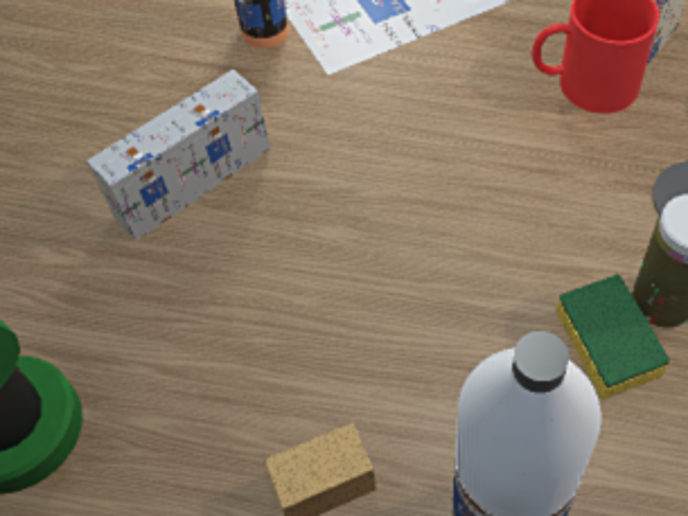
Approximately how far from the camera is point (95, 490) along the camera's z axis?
81.5 centimetres

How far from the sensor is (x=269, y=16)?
3.391 ft

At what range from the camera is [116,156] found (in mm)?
883

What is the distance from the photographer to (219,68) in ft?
3.47

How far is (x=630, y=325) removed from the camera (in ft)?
2.67

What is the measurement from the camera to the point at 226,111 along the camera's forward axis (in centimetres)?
90.5

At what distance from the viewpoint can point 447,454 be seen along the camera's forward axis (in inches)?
31.58

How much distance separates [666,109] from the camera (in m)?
0.98

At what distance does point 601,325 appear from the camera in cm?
81.6
